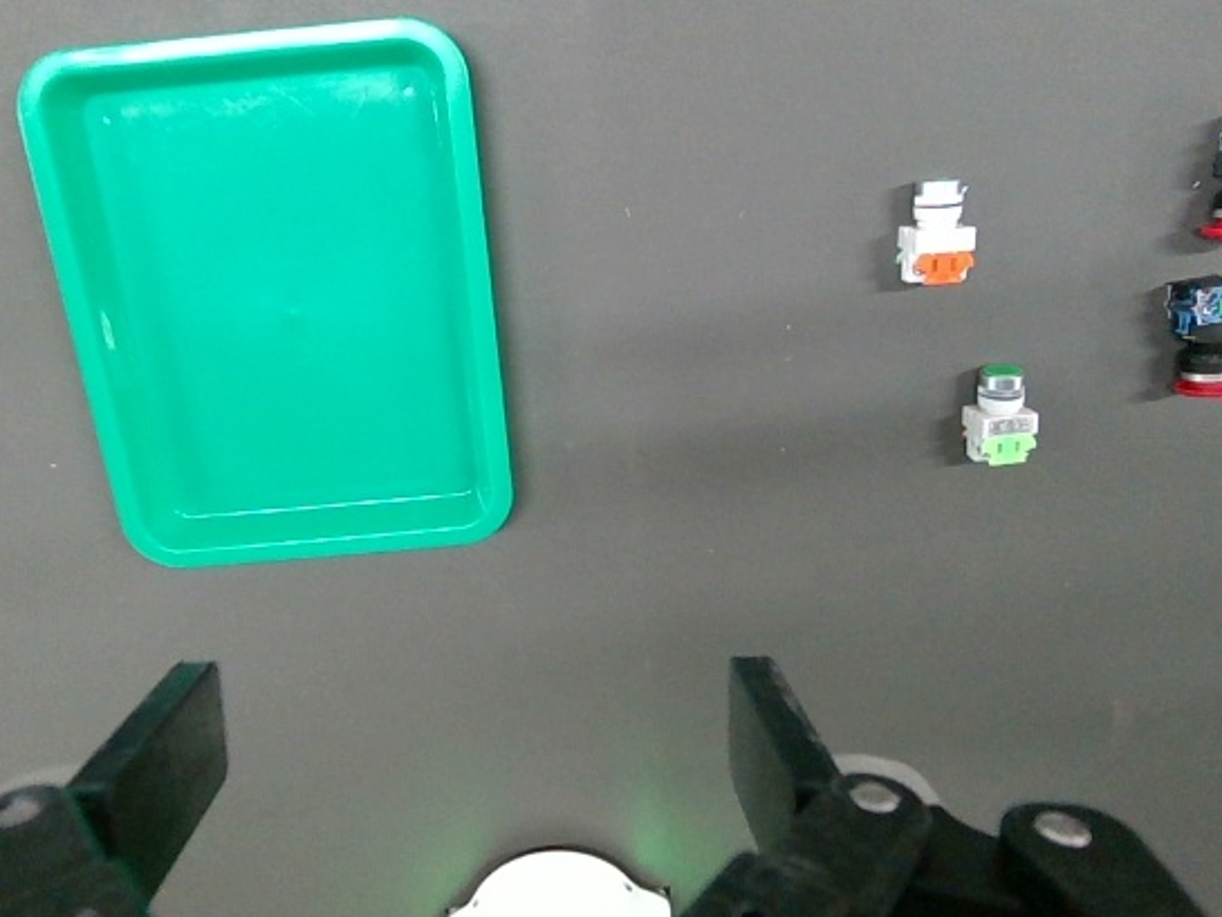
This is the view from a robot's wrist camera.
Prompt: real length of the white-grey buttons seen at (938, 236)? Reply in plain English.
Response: It measures roughly 6.4 centimeters.

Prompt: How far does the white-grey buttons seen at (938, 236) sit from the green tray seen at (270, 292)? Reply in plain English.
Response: Roughly 42.2 centimeters in a straight line.

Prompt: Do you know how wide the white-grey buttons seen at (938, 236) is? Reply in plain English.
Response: Something like 4.6 centimeters.

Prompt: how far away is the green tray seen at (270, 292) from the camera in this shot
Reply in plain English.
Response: Looks like 56.2 centimeters.

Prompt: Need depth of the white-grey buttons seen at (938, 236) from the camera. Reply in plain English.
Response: Somewhere near 53.3 centimeters.

